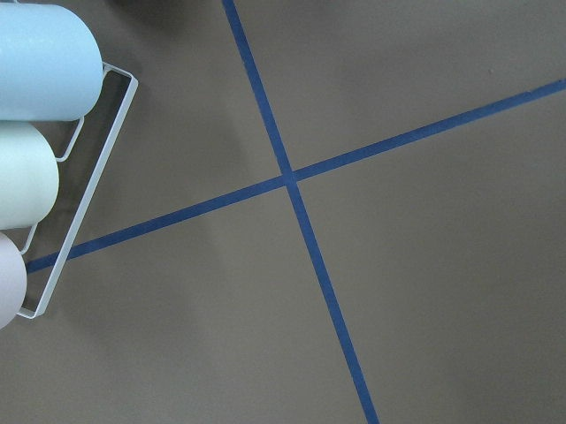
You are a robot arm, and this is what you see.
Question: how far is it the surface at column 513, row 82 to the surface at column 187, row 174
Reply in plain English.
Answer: It comes to 0.311 meters.

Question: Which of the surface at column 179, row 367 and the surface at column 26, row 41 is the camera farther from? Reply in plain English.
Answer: The surface at column 179, row 367 lies farther out.

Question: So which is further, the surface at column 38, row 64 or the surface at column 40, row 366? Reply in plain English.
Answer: It's the surface at column 40, row 366.

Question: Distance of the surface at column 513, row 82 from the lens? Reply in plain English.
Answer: Estimated at 0.379 meters.

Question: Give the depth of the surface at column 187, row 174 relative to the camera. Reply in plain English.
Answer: About 0.372 meters from the camera.

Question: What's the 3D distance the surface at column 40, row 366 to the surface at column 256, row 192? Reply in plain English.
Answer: It comes to 0.250 meters.

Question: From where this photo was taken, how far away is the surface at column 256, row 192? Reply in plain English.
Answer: Roughly 0.374 meters.

